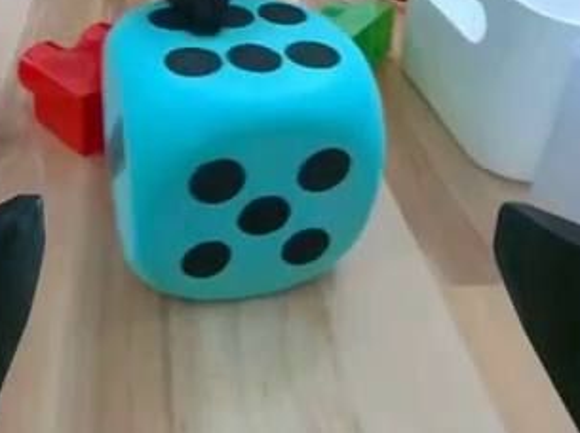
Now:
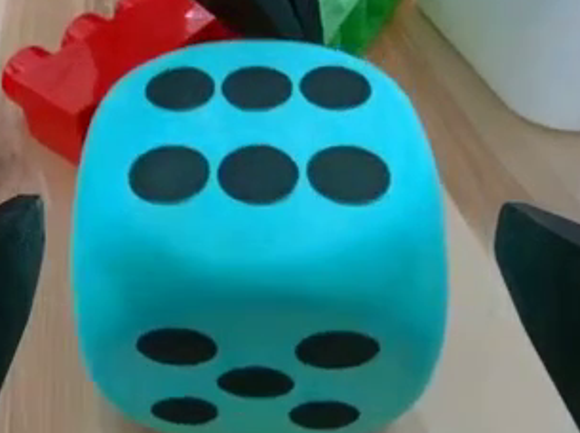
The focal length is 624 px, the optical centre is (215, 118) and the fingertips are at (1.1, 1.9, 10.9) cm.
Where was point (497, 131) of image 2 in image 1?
[453, 172]
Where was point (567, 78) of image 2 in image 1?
[514, 124]
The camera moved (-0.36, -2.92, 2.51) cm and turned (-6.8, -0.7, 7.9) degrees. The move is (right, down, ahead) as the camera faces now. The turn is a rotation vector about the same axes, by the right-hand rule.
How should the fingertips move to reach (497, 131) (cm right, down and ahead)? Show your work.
Same point in image 1: (453, 172)
Lens distortion: small
Corrected for the turn = (453, 172) rotated by (6.8, 0.7, -7.9) degrees = (462, 64)
Shift in y = 64 − 131 = -67 px
Pixels from centre = 64 − 118 = -54 px
Depth = (focal length × move down − pixels from centre × move ahead) / shift = (624 × (-2.92) − (-54) × 2.51) / (-67) = (-1822.08 − (-135.54)) / (-67) = -1686.54 / (-67) = 25.2 cm
Right of the camera = (x − centre x) × depth / focal length = (497 − 215) × 25.2 / 624 = 11.4 cm
Down from the camera = (y − centre y) × depth / focal length = (131 − 118) × 25.2 / 624 = 0.5 cm
From the fingertips = (right, down, depth) − fingertips = (11.4, 0.5, 25.2) − (1.1, 1.9, 10.9) = (10.3, -1.4, 14.3) cm
Would the fingertips close on that exact spot? no
